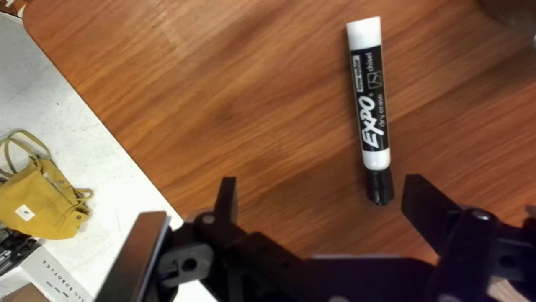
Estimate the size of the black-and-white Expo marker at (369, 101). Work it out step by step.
Physical span ≈ 12.3 cm
Edges: (362, 19), (378, 205)
Span in the image = √((378 − 362)² + (205 − 19)²) = 187 px
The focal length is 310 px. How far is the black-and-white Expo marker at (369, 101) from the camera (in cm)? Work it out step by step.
Depth = focal length × physical span / span in the image = 310 × 12.3 / 187 = 20.4 cm
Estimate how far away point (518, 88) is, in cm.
19.9
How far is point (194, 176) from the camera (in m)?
0.228
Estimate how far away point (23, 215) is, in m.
1.018
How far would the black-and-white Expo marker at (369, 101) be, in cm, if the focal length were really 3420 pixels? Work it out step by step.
Depth = focal length × physical span / span in the image = 3420 × 12.3 / 187 = 225.0 cm
